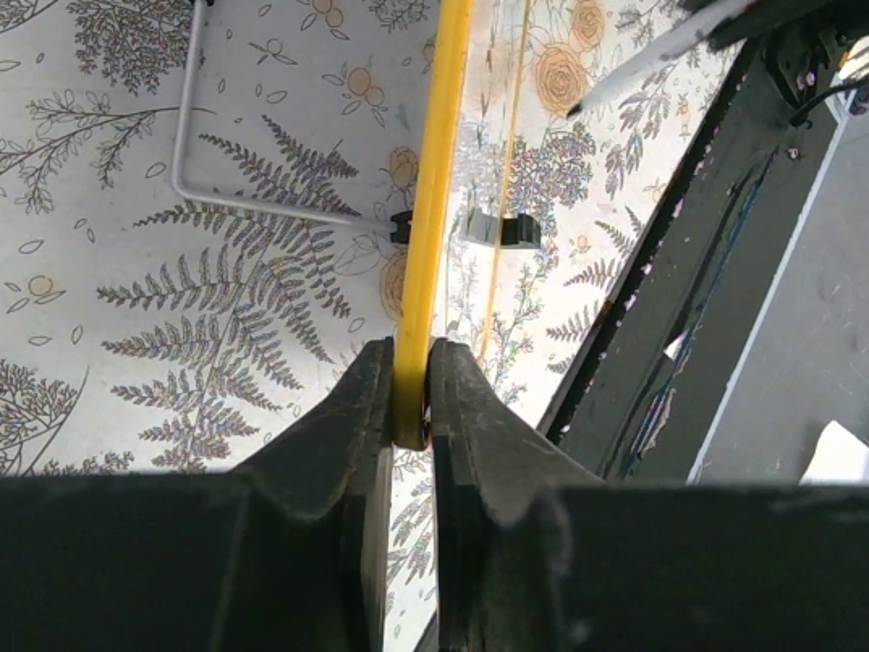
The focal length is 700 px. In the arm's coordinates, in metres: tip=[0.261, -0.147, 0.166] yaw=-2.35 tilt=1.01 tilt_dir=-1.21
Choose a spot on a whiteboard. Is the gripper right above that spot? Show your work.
Whiteboard: at (447, 118)
Going straight down, the gripper lands at: (207, 318)
Offset right in the picture ≈ -0.009 m (measured in the arm's xy plane; from this camera angle, the point appears right of the landing spot)
Offset up in the picture ≈ 0.046 m
Picture right, in the arm's axes = (cos(yaw), sin(yaw)) = (cos(-2.35), sin(-2.35)) = (-0.703, -0.711)
Picture up, in the arm's axes = (-sin(yaw), cos(yaw)) = (0.711, -0.703)
Move = offset right × picture right + offset up × picture up = -0.009 × (-0.703, -0.711) + 0.046 × (0.711, -0.703) = (0.039, -0.026) m
Goal = tip + move = (0.261, -0.147) + (0.039, -0.026) = (0.300, -0.173) m
Distance to move = √(0.039² + (-0.026)²) = 0.047 m
Lined up (within 0.02 m)? 0.047 ≥ 0.02, so no
